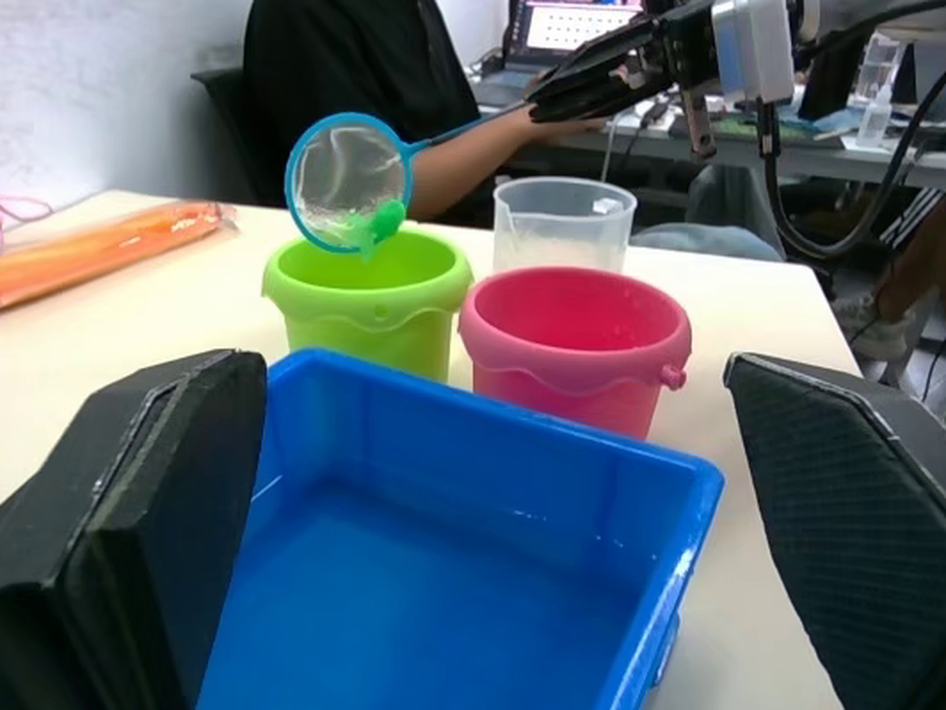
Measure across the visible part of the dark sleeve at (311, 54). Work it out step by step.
True size ≈ 16.0 cm
Opposite edges: (248, 74), (360, 39)
Apparent size = √((360 - 248)² + (74 - 39)²) = 117 px
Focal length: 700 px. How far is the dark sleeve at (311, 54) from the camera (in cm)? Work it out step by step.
Depth = focal length × true size / apparent size = 700 × 16.0 / 117 = 95.7 cm
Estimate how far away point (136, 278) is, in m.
0.610
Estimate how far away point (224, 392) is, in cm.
7.9
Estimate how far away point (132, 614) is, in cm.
6.1
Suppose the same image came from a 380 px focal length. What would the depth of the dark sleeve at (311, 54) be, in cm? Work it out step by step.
Depth = focal length × true size / apparent size = 380 × 16.0 / 117 = 52.0 cm
